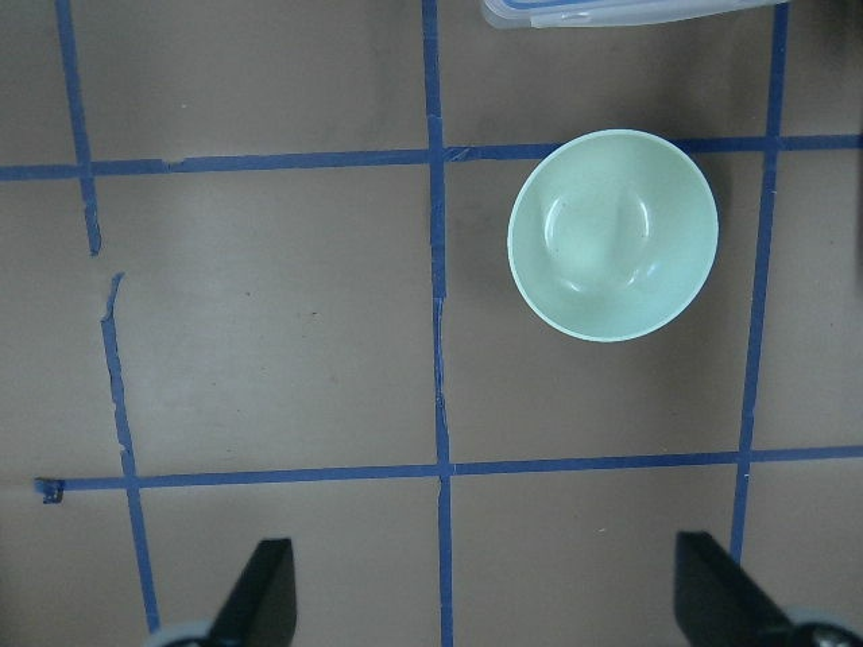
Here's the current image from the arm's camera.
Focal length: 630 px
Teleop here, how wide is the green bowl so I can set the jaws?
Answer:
Around 5.3 inches.
